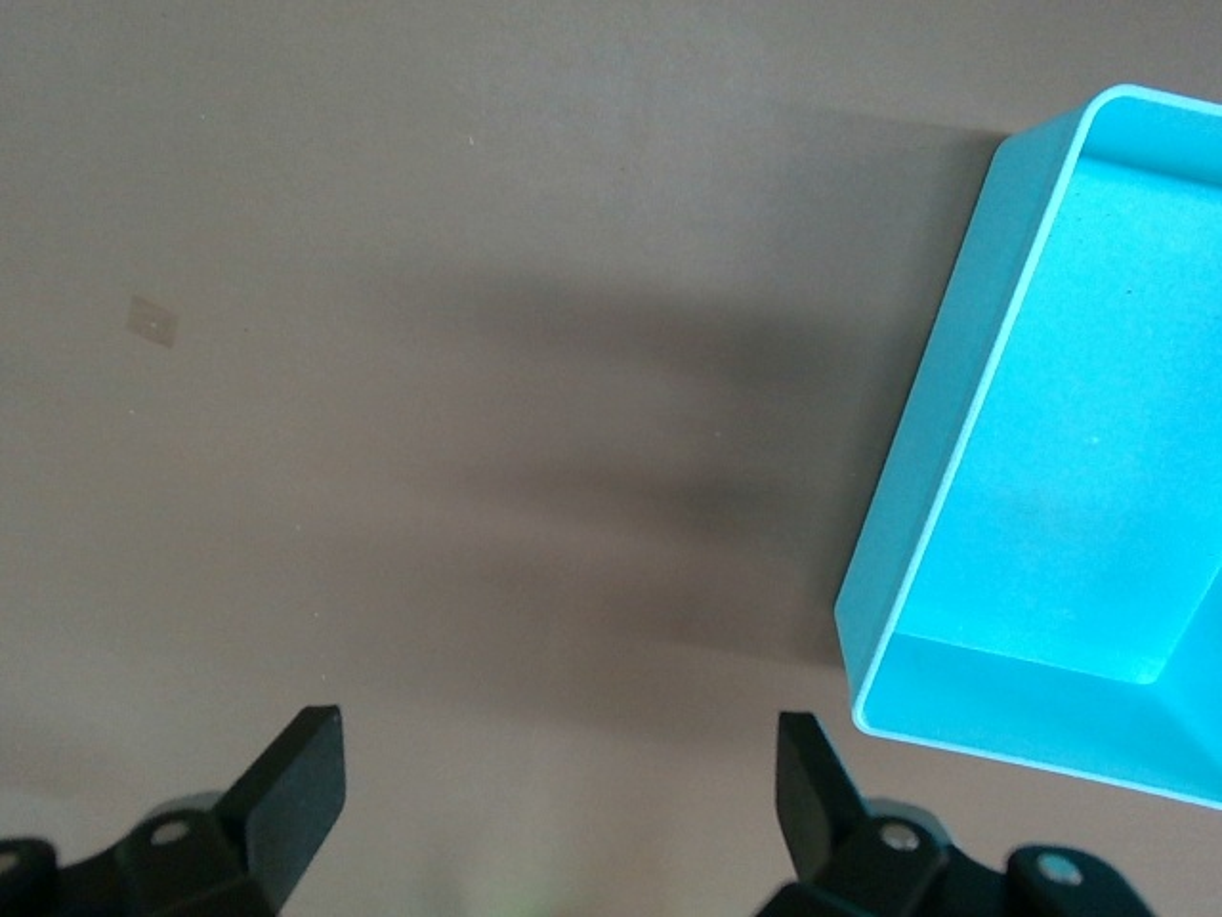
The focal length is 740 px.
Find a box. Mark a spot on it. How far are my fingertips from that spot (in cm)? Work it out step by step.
Where the fingertips would meet: at (566, 730), depth ≈ 16.4 cm
Box: at (1028, 606), depth ≈ 47.2 cm
Ahead = object depth - fingertip depth = 47.2 - 16.4 = 30.8 cm
Right of the fingertips ≈ 27.6 cm
Down from the fingertips ≈ 3.4 cm
Straight-line distance = √(ahead² + right² + down²) = √(30.8² + 27.6² + 3.4²) = 41.5 cm
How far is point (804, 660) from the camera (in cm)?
49.8
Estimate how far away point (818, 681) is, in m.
0.50
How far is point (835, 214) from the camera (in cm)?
40.4
